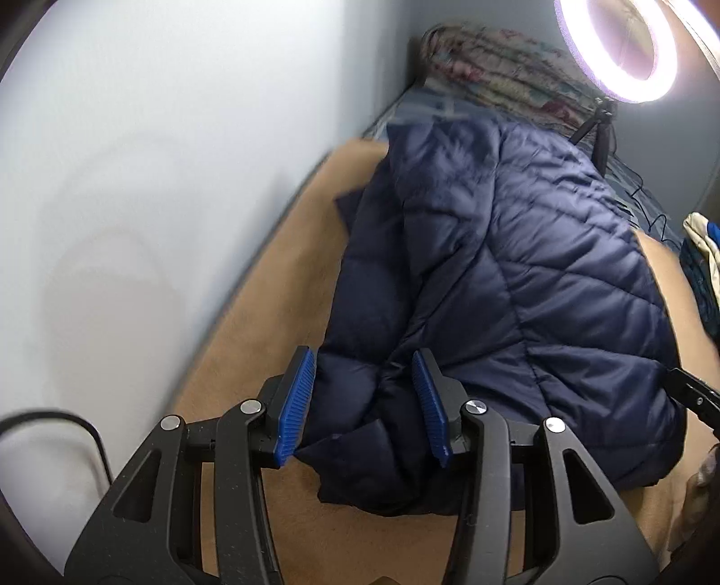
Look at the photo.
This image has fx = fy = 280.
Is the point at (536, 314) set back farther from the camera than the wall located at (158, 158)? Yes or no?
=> Yes.
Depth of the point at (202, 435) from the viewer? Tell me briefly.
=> 7 cm, roughly.
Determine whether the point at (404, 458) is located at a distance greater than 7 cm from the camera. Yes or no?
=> Yes.
